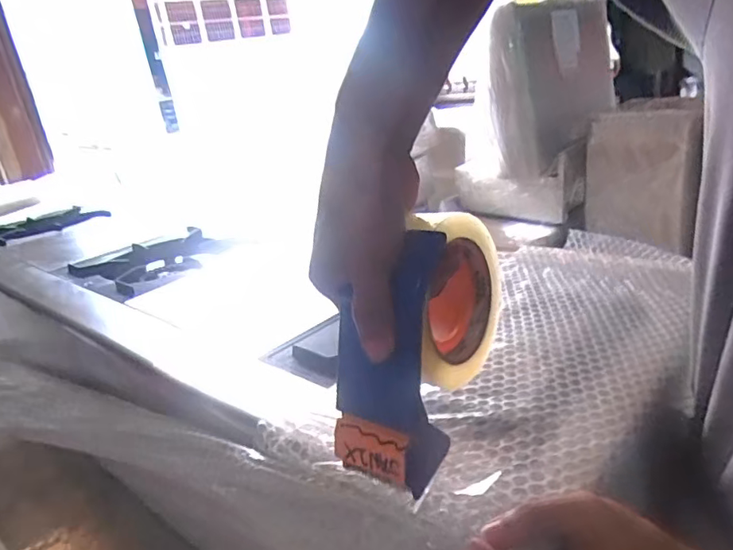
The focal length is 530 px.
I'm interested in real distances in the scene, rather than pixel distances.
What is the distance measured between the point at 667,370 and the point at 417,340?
0.264 metres

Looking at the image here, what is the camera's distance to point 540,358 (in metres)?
0.469

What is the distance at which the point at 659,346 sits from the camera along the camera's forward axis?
48.0 cm

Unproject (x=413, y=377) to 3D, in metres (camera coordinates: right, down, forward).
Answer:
(0.028, 0.062, 0.323)

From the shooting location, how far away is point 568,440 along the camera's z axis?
0.375m

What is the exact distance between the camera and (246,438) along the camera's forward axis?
476 millimetres

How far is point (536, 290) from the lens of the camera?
1.989ft

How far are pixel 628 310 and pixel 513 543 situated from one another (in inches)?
12.78

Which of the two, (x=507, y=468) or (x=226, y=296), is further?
(x=226, y=296)

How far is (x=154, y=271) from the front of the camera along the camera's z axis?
100.4 centimetres

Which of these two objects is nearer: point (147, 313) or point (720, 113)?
point (720, 113)

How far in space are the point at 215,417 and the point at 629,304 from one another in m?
0.435

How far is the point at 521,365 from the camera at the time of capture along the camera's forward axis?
1.513ft

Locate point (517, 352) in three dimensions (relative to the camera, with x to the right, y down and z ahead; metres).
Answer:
(0.136, 0.070, 0.480)

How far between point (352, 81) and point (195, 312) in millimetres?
488

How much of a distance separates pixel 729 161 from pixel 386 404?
21.8cm

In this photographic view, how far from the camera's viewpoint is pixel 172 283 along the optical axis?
0.827 m

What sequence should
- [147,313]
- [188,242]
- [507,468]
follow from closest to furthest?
[507,468]
[147,313]
[188,242]

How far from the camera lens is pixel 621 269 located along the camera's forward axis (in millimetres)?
651

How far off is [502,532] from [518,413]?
11.1cm

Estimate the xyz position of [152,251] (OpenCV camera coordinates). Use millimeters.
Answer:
(-418, -46, 1044)

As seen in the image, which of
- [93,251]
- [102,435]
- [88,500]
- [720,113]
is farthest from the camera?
[93,251]

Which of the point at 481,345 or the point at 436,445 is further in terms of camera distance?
the point at 481,345
